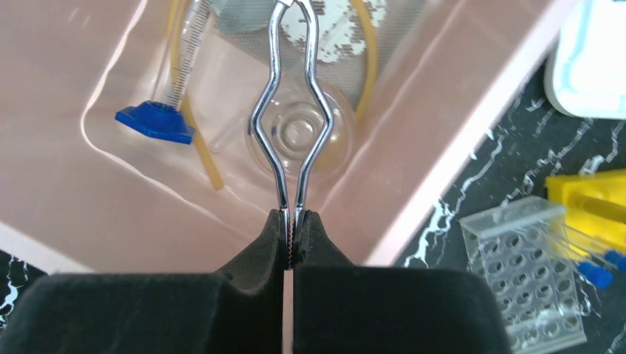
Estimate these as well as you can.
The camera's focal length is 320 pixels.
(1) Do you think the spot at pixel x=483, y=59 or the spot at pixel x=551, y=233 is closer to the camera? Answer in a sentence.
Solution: Between the spot at pixel x=483, y=59 and the spot at pixel x=551, y=233, the lens is nearest to the spot at pixel x=483, y=59.
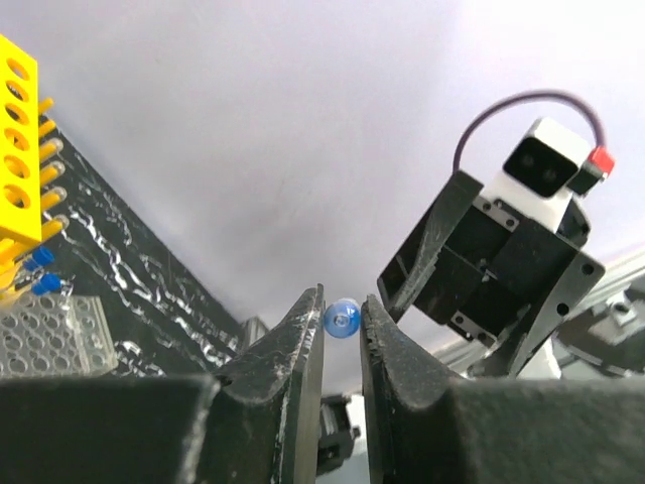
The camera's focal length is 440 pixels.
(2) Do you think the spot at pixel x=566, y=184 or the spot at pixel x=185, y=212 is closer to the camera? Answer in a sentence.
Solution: Between the spot at pixel x=566, y=184 and the spot at pixel x=185, y=212, the lens is nearest to the spot at pixel x=566, y=184.
